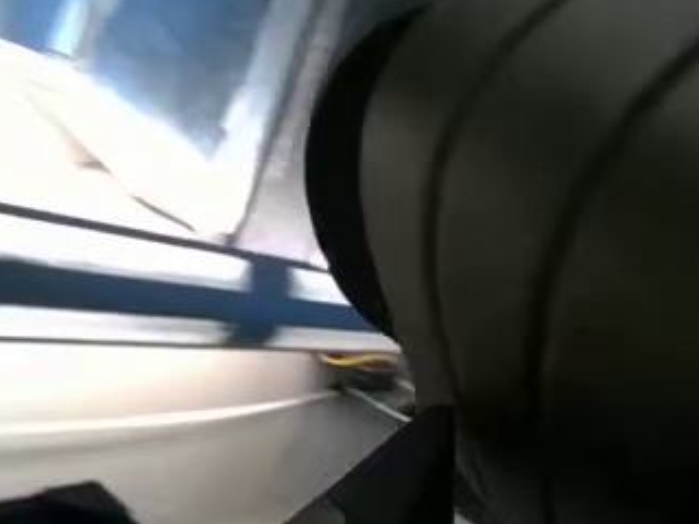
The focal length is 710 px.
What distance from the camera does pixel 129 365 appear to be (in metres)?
2.27

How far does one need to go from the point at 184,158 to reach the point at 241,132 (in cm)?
17.8

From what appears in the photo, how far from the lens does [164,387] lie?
2.38 meters

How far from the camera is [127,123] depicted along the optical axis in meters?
1.54

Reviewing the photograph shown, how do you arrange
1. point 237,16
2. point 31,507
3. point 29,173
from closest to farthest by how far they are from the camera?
point 31,507 < point 237,16 < point 29,173

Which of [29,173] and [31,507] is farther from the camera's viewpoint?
[29,173]

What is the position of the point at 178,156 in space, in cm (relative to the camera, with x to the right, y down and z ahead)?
(-37.0, -23.3, 169.8)

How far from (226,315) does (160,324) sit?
13.8 centimetres

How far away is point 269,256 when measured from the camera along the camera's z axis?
1541mm

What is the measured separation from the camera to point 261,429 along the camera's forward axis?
9.135 ft

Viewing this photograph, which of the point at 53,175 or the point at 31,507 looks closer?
the point at 31,507

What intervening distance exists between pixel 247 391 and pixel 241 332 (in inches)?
49.41

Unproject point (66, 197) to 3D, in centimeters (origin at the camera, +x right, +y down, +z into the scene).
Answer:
(-69.8, -15.8, 196.1)

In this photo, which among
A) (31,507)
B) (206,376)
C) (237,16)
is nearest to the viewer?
(31,507)

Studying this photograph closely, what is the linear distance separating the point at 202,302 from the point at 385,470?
1.33 m

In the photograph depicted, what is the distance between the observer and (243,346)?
5.004ft

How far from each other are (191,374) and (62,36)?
1.41m

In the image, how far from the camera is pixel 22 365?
2017 millimetres

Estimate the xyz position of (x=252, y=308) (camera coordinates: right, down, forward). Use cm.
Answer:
(-18.5, 9.6, 147.0)

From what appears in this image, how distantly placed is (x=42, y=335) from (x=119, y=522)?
0.55m

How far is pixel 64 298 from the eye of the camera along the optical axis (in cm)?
117.8

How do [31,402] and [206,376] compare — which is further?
[206,376]

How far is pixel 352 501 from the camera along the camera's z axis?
73mm
